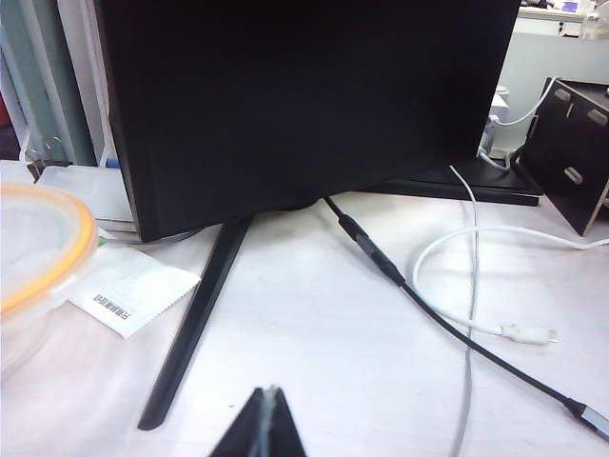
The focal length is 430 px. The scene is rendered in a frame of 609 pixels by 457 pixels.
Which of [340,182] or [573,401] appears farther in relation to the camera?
[340,182]

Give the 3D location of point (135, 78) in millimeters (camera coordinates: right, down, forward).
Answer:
(-100, -85, 245)

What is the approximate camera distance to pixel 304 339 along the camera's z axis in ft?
0.99

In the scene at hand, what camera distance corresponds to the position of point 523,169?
58.3 cm

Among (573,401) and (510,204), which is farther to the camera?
(510,204)

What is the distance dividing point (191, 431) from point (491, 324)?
22.6cm

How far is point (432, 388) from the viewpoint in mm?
275

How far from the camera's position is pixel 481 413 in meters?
0.26

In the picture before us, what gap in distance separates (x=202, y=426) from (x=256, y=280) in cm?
13.1

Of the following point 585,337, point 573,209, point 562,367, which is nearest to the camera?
point 562,367

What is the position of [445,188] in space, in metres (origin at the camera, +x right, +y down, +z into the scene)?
(0.156, -0.048, 0.507)

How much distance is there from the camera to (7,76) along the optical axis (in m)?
0.37

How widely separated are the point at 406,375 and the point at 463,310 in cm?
8.8

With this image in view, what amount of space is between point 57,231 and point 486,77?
390 millimetres

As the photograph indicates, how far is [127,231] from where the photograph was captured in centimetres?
38.8

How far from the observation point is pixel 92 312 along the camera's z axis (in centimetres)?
30.3

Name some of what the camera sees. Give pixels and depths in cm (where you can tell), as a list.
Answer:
- white cable [476,238]
- black cable [428,308]
- orange-rimmed plastic container [38,258]: 24.2 cm

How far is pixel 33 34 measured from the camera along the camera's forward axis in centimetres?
35.6
